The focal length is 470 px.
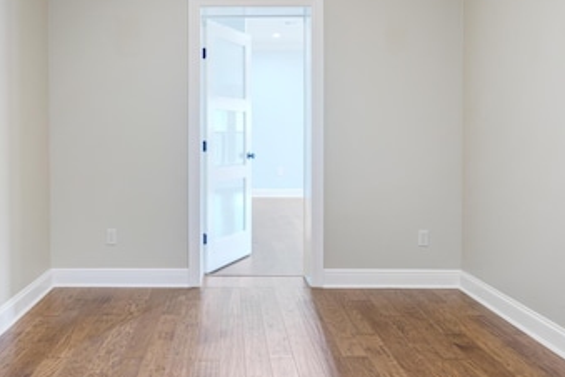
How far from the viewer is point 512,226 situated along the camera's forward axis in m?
3.08

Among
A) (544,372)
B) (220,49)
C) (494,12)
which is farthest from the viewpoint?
(220,49)

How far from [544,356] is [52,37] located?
3542 millimetres

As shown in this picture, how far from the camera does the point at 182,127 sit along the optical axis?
336 centimetres

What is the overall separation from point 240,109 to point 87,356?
99.1 inches

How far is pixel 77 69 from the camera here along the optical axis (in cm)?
321

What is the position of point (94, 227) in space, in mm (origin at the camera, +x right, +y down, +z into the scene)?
(-1389, 282, 3352)

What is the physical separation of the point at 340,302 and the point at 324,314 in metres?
0.25

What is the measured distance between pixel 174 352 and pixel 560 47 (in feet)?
8.20

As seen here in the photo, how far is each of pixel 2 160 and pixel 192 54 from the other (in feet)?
4.85

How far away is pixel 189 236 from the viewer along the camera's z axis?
345cm

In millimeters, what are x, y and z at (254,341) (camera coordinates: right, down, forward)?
(-173, 808, 2642)

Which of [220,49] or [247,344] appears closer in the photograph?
[247,344]

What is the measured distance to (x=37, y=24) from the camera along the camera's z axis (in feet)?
9.68

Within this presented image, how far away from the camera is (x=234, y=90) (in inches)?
162

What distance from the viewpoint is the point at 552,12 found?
2.60 m

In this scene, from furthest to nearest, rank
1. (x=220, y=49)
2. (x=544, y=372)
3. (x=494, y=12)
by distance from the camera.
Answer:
(x=220, y=49)
(x=494, y=12)
(x=544, y=372)

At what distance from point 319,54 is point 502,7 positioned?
116 cm

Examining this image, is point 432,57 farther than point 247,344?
Yes

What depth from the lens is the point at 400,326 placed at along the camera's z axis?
296 cm

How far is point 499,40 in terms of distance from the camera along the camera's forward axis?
3104 mm

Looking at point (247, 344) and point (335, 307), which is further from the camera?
point (335, 307)

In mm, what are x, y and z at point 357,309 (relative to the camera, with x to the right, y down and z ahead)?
(446, 749, 3190)
